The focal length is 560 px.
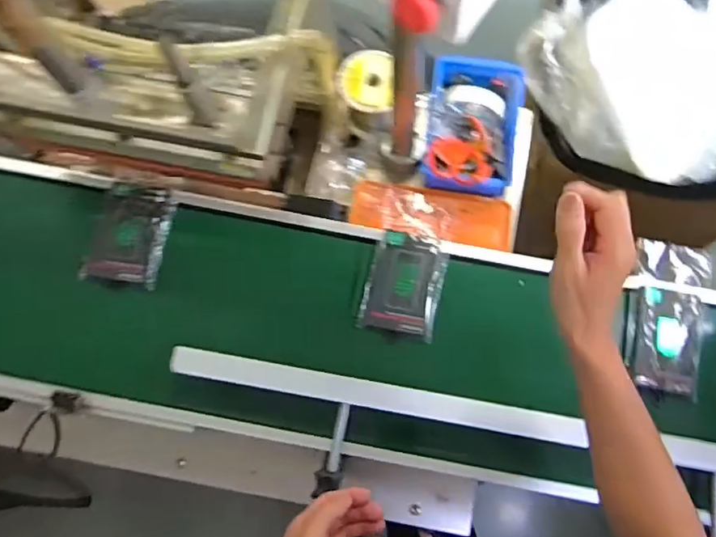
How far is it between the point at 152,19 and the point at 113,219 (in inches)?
13.78

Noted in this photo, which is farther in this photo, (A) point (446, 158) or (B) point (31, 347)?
(B) point (31, 347)

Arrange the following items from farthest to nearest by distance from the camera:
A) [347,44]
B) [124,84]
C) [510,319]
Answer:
[347,44]
[510,319]
[124,84]

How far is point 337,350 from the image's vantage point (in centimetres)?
85.1

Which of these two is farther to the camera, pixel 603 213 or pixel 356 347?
pixel 356 347

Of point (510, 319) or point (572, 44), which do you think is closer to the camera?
point (510, 319)

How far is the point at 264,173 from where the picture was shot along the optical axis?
0.727 metres

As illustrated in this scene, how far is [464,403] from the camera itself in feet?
2.229

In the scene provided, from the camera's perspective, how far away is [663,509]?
1.422 ft

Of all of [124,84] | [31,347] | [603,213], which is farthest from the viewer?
[31,347]

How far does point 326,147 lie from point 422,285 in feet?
0.884

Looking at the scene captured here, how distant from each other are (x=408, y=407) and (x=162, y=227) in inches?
15.53

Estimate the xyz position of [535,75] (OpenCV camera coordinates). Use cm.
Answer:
(32.8, -35.5, 102.8)

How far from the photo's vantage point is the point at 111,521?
1.408 metres

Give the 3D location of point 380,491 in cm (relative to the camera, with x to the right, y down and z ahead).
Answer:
(3.1, 30.0, 74.8)

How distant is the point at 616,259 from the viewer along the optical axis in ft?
1.367

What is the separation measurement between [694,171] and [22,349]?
1207 mm

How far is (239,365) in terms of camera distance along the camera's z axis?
68.8 centimetres

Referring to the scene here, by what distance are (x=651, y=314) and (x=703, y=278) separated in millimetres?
87

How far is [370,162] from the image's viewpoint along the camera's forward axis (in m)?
0.881

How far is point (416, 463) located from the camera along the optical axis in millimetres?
665

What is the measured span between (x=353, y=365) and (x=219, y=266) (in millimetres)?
244

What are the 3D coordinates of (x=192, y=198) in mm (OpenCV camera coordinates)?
(-220, -93, 787)
